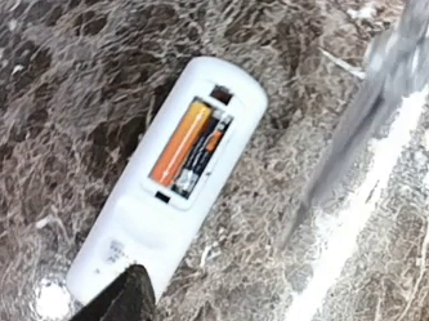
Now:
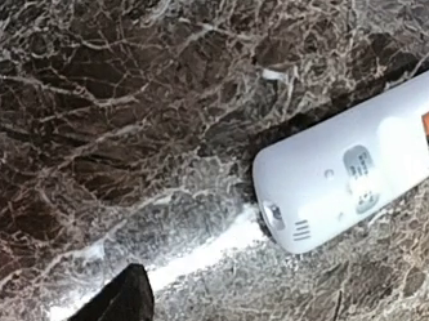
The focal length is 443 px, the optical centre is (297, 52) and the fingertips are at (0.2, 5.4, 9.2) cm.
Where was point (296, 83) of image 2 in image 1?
[60, 215]
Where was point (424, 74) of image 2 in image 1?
[149, 128]
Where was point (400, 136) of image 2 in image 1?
[137, 206]
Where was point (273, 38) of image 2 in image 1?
[26, 200]
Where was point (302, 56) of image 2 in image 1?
[50, 195]
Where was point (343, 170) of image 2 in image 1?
[103, 265]
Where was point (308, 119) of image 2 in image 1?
[85, 231]
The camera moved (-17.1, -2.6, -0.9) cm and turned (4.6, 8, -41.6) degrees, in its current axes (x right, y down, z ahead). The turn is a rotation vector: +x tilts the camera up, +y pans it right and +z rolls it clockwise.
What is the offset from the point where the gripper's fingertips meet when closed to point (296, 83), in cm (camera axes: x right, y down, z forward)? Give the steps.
Same point in image 1: (60, 215)
Lens distortion: too large to triangulate
Estimated depth ≈ 17.6 cm
Right of the camera = (x − centre x) × depth / focal length = (296 − 297) × 17.6 / 443 = 0.0 cm
Down from the camera = (y − centre y) × depth / focal length = (83 − 52) × 17.6 / 443 = 1.2 cm
Offset = (right, down, depth) − fingertips = (0.0, 1.2, 17.6) − (0.2, 5.4, 9.2) = (-0.2, -4.2, 8.4) cm
Between the fingers? no
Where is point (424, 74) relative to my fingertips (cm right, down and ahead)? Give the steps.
Same point in image 1: (149, 128)
Lens distortion: small
With the camera's turn undone = (149, 128) rotated by (-4.6, -8, 41.6) degrees = (53, 19)
Shift in x = 53 − 424 = -371 px
Pixels from centre = 53 − 297 = -244 px
Depth = (focal length × move right − pixels from centre × move ahead) / shift = (443 × (-17.1) − (-244) × (-0.9)) / (-371) = (-7575.3 − 219.6) / (-371) = -7794.9 / (-371) = 21.0 cm
Right of the camera ≈ 6.2 cm
Down from the camera ≈ 1.0 cm
Offset = (right, down, depth) − fingertips = (6.2, 1.0, 21.0) − (0.2, 5.4, 9.2) = (6.0, -4.4, 11.8) cm
Between the fingers? no
